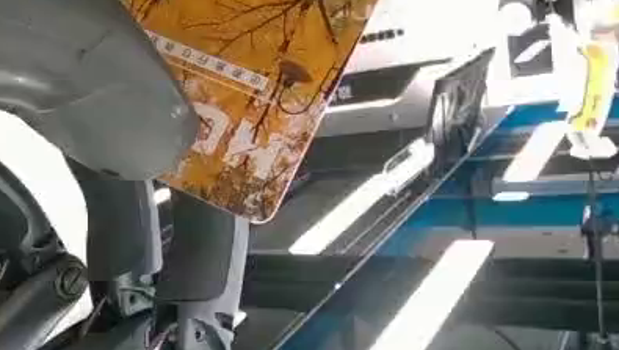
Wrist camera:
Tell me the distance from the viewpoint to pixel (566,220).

around 402 centimetres

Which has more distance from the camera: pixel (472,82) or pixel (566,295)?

pixel (472,82)

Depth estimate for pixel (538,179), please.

around 414 centimetres

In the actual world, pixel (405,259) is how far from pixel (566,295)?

around 87 centimetres

